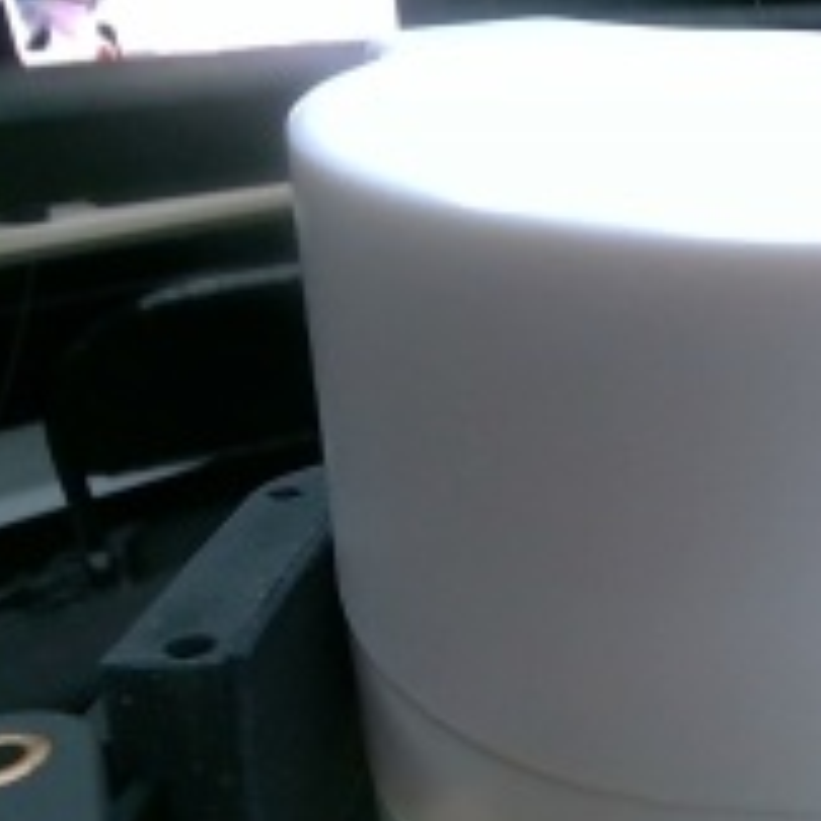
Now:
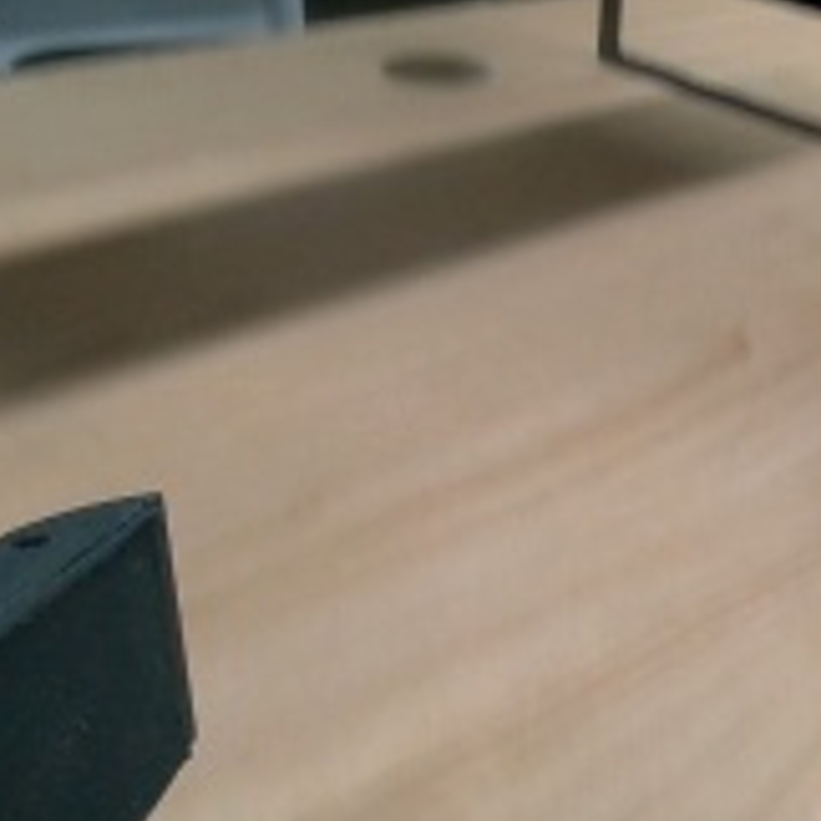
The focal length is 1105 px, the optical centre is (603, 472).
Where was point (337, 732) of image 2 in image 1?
out of view
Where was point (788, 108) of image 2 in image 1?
hidden
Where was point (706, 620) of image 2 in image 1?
out of view
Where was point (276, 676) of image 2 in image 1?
out of view
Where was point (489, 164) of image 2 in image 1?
hidden
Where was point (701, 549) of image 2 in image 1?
out of view
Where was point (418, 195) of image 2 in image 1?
out of view
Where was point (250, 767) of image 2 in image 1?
out of view
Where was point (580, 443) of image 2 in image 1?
out of view
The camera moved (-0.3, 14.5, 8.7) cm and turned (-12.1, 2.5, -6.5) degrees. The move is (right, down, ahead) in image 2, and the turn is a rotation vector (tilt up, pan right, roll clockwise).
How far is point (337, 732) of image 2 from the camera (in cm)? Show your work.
Match in image 1: out of view, so can't triangulate
Depth ≈ 18.3 cm
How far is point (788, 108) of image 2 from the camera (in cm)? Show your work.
Match in image 1: hidden, so can't triangulate
Depth ≈ 48.4 cm
